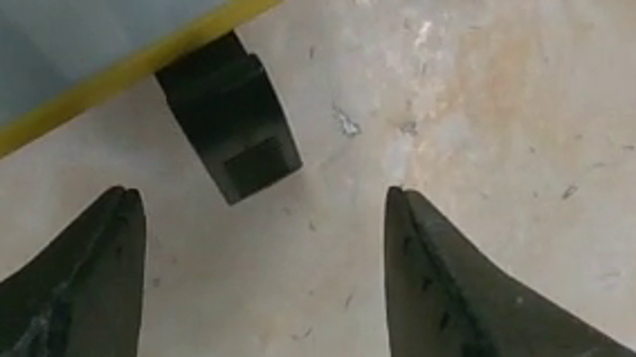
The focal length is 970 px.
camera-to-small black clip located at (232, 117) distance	13 cm.
